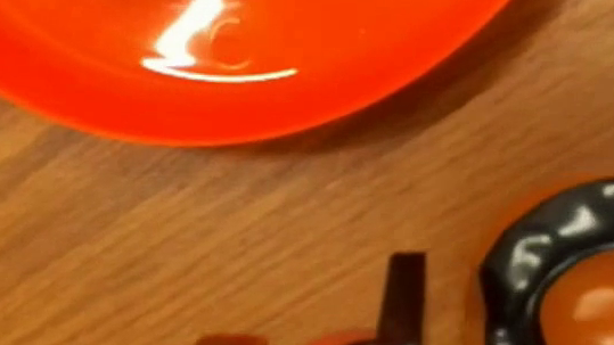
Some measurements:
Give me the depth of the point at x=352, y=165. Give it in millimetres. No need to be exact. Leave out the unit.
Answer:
200
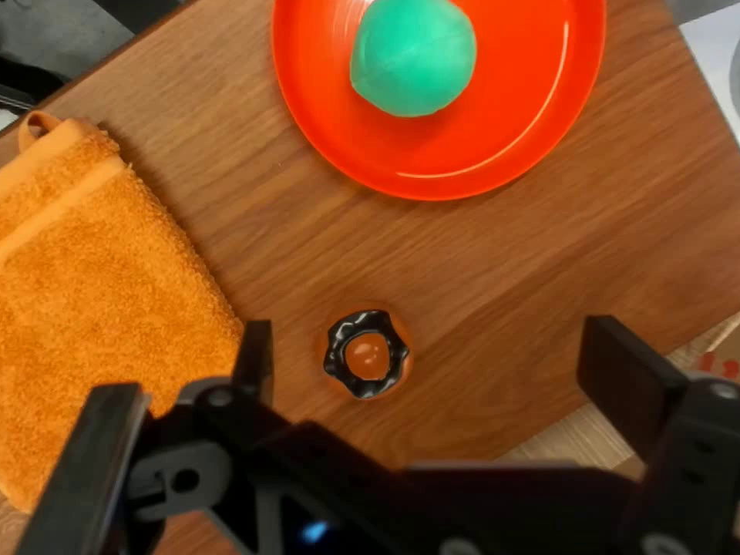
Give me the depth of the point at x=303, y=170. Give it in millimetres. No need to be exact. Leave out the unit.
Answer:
342
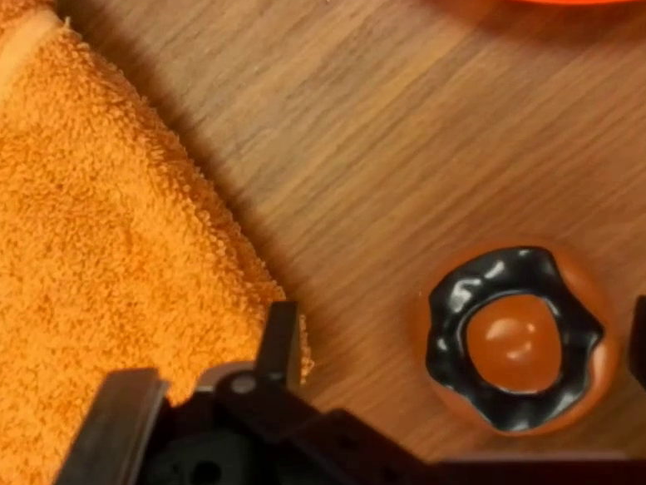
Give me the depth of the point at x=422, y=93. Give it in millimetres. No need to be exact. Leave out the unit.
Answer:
203
